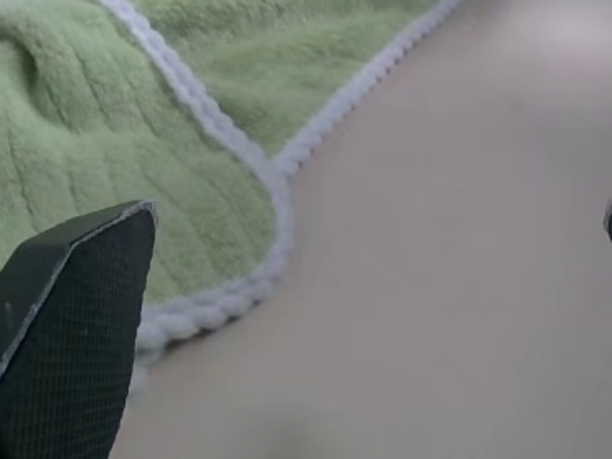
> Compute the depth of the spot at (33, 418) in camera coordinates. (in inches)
2.5
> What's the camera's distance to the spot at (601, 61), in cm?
28.8
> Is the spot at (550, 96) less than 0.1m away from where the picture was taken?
no
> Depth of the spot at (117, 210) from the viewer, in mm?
94
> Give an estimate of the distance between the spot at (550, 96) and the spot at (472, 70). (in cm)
3.4
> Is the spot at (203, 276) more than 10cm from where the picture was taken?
yes
